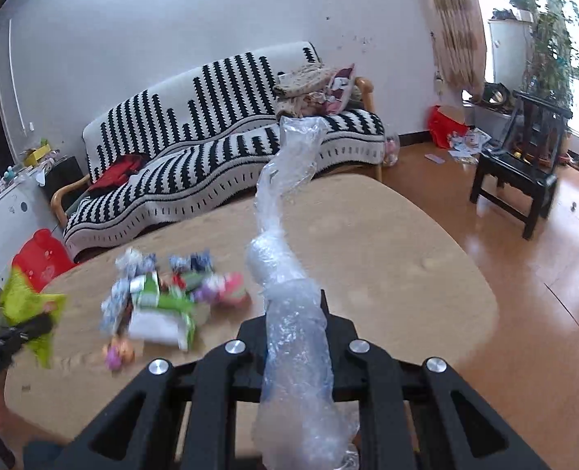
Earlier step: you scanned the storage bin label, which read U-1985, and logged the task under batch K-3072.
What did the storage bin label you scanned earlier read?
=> U-1985
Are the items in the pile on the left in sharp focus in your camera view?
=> No, they look blurry
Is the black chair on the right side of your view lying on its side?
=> No, the black chair is standing upright.
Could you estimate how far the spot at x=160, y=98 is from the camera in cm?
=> 120.9 cm
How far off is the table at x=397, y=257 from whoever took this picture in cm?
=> 35.5 cm
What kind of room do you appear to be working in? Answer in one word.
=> Lounge
